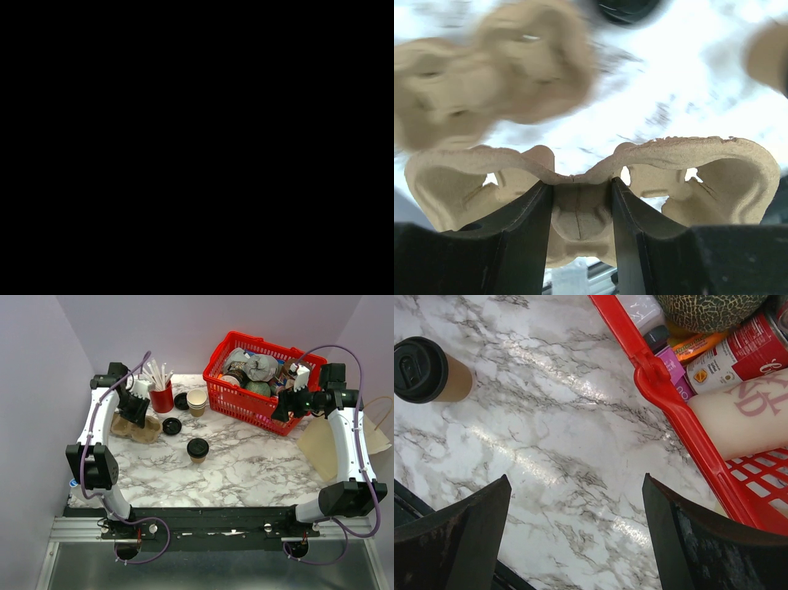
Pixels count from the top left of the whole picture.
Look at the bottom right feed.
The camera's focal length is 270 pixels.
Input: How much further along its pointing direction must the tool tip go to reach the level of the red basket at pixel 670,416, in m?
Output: ~0.034 metres
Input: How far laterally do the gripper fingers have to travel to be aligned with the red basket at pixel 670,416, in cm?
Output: Right 5.6 centimetres
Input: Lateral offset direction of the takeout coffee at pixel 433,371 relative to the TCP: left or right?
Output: Left
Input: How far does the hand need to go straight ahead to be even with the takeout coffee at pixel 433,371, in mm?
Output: ~218 millimetres
